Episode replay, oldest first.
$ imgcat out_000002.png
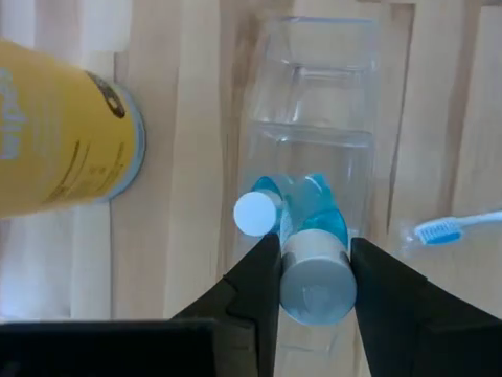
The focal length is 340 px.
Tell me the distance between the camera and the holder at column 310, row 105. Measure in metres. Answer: 0.266 m
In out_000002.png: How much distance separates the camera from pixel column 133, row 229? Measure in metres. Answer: 0.309 m
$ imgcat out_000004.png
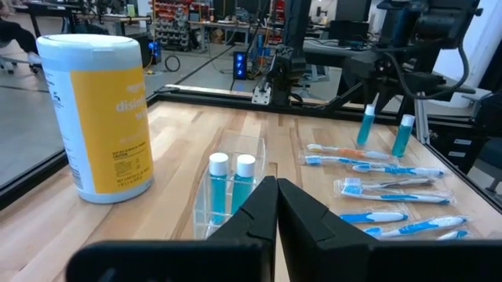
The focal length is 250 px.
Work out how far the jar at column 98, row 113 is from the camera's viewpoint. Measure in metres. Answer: 0.290 m
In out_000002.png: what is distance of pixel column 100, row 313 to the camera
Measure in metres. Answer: 0.321 m
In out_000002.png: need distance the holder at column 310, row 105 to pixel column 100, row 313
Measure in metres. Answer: 0.264 m
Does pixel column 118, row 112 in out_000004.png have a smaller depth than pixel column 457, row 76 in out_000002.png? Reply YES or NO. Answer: NO
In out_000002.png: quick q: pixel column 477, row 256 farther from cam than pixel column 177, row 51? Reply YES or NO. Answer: NO
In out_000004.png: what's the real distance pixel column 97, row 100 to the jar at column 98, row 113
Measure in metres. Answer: 0.016 m
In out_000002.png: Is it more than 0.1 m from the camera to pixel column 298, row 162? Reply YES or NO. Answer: YES
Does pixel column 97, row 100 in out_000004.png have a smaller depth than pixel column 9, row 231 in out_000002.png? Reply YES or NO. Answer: YES
